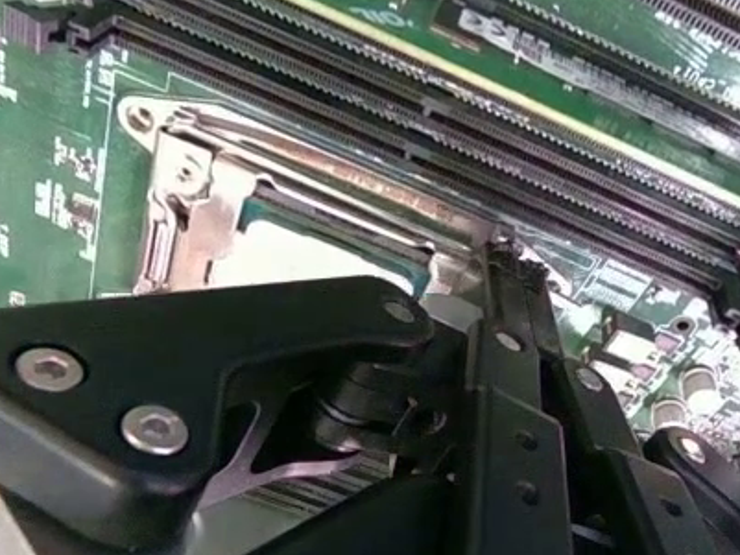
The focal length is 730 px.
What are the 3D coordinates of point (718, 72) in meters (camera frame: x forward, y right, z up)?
(0.127, 0.062, 0.037)

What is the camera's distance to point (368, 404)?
4.30 inches

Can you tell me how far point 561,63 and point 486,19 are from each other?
0.014m

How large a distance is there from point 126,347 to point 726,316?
113 millimetres

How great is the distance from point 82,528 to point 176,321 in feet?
0.091

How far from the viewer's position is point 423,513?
0.082 m

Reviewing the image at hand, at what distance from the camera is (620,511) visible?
0.089 metres

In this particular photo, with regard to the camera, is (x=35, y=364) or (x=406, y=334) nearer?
(x=35, y=364)

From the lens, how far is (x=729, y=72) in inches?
4.99

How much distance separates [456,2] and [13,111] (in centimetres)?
10.0

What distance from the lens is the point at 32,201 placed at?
0.585 ft

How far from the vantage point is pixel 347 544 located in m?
0.074

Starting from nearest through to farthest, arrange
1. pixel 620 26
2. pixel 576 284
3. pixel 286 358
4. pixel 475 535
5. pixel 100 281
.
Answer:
1. pixel 475 535
2. pixel 286 358
3. pixel 620 26
4. pixel 576 284
5. pixel 100 281

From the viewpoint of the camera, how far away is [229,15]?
0.451 ft

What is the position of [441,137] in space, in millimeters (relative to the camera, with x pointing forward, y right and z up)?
(146, 14, 27)

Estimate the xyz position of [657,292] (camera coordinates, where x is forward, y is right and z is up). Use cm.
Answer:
(15.6, 6.3, -0.3)

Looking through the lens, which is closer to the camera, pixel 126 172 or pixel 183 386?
pixel 183 386

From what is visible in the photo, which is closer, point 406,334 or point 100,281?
point 406,334

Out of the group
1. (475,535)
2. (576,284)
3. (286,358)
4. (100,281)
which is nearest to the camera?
(475,535)

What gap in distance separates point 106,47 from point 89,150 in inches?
1.19

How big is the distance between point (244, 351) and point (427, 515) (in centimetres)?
3.0

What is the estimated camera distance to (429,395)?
0.365 feet

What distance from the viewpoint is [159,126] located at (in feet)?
0.515
